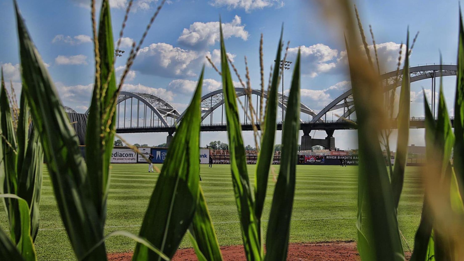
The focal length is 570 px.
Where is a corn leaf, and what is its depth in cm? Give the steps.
Location: (240, 165)
Edges: (219, 21), (253, 259)
Size in the image = sqrt((253 - 219)^2 + (259 - 21)^2) = 240 px
True size ≈ 65.0 cm
Depth = focal length * true size / size in the image = 570 * 65.0 / 240 = 154.4 cm
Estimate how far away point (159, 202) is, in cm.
138.5
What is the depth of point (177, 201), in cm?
139.9
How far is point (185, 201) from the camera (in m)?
1.413
